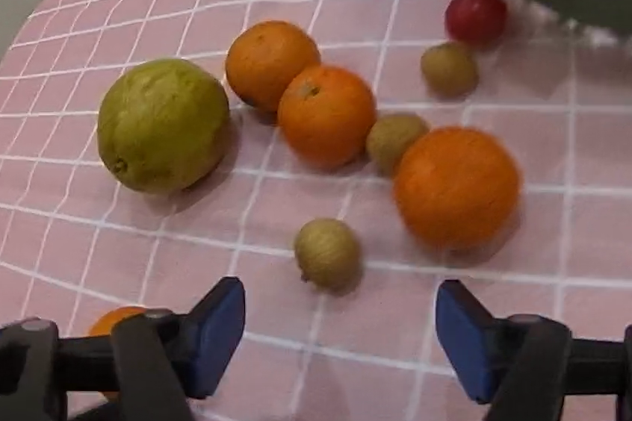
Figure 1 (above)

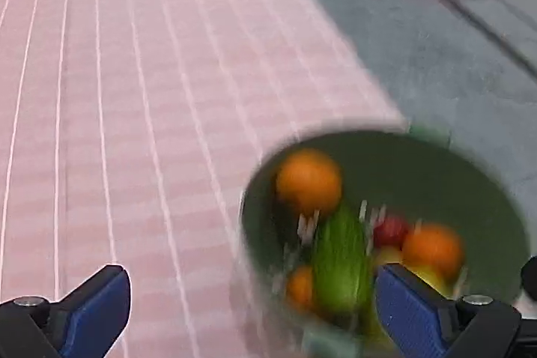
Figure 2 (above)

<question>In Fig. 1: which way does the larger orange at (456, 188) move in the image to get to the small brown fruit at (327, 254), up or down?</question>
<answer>down</answer>
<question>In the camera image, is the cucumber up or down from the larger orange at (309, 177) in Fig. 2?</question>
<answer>down</answer>
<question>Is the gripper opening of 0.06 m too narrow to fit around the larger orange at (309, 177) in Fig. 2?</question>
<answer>no</answer>
